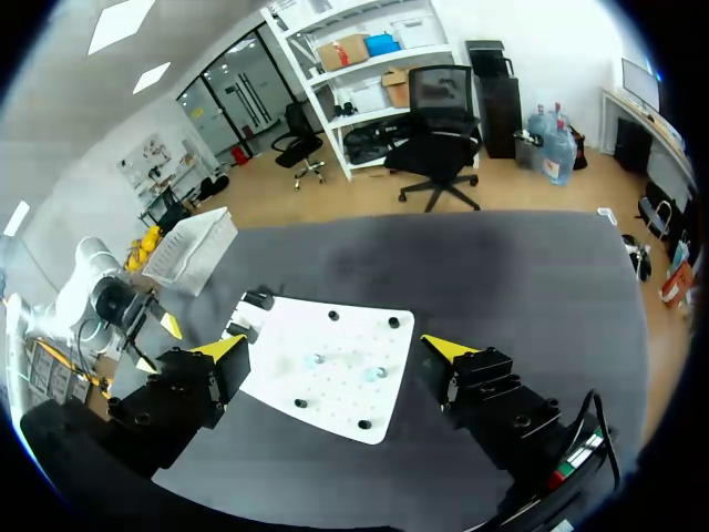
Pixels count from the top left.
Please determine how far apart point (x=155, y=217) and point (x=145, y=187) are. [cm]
The distance is about 90.0 centimeters.
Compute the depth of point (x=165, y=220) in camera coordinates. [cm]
Roughly 241.9 centimeters.
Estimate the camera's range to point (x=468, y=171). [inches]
Somewhere near 61.1 inches.
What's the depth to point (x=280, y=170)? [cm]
It's about 300.9 centimeters away.
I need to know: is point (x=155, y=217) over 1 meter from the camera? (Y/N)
Y.
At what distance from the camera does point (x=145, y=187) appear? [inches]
It's roughly 121.0 inches from the lens.
